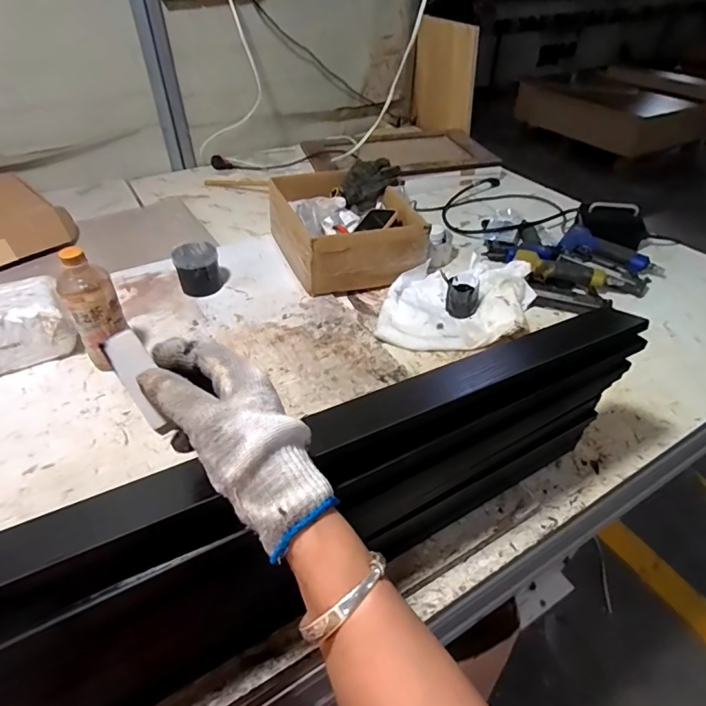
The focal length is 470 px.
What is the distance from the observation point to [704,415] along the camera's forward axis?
686 mm

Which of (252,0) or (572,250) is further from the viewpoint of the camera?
(252,0)

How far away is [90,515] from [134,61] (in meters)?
1.280

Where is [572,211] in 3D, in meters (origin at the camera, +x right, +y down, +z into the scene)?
(0.543, -0.349, 1.167)

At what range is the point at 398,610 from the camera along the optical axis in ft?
0.836

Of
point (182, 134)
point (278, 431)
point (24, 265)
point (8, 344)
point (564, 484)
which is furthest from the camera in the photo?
point (182, 134)

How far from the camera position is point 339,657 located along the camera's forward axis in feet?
0.822

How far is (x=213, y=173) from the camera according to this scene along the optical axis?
1393 millimetres

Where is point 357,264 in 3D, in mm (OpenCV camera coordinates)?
(9, -169, 897)

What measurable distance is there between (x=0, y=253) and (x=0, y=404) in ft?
1.485

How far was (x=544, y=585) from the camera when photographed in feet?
4.334

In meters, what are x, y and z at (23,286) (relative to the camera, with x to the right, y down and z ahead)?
(-0.516, -0.105, 0.738)

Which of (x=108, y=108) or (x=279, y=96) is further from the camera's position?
(x=279, y=96)

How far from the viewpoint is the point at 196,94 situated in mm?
1301

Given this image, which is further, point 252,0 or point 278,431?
point 252,0

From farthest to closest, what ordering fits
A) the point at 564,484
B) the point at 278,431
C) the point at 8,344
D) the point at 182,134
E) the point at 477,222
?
the point at 182,134 > the point at 477,222 > the point at 8,344 > the point at 564,484 > the point at 278,431

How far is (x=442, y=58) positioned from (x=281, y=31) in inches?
20.79

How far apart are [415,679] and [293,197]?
0.998 metres

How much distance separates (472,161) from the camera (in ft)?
4.384

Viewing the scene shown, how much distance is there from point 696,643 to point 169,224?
5.579 ft

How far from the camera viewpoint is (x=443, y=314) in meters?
0.885

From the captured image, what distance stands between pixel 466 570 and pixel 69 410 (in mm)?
598

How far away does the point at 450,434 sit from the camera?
16.38 inches
